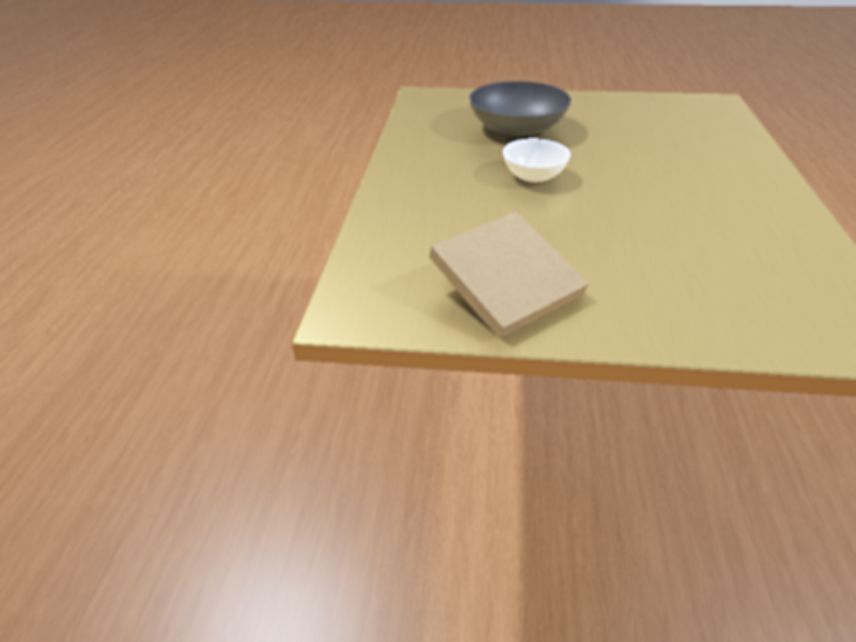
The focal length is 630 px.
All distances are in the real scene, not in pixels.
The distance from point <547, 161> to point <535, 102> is 250 mm.
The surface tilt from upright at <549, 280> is 73 degrees.
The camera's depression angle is 39 degrees.
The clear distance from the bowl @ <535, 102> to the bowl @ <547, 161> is 63 mm.
